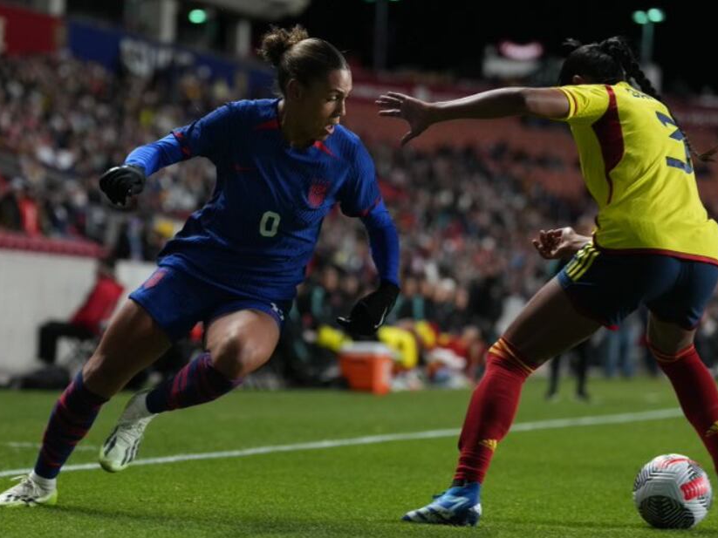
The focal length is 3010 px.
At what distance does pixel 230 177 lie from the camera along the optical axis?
11739mm

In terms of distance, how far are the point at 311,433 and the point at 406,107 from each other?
12.2m

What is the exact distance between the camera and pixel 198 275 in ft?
38.2

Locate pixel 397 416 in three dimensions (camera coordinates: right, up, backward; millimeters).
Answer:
(354, -1361, -27754)

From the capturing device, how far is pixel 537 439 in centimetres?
2284

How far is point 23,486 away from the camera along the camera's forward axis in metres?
12.1

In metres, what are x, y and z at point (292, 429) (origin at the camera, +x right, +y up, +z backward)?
(-0.51, -1.25, -23.34)

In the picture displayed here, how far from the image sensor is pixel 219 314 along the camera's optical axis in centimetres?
1163

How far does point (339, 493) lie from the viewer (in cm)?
1427

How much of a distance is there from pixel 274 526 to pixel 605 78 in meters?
2.21

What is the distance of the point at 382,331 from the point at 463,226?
129 feet

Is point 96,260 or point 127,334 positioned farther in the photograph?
point 96,260

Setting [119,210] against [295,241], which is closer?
[295,241]

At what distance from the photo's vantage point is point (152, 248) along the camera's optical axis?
148 ft

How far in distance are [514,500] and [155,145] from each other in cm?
350

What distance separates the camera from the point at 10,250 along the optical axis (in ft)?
133

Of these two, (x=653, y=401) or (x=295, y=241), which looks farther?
(x=653, y=401)

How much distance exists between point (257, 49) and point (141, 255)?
33.8m

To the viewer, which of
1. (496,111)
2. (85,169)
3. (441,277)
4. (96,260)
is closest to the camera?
(496,111)

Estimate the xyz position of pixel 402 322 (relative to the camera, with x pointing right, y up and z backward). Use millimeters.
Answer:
(619, -755, -42663)

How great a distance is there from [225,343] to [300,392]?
934 inches

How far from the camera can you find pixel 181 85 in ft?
241

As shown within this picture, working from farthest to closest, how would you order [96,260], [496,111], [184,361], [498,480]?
[96,260] > [184,361] > [498,480] > [496,111]
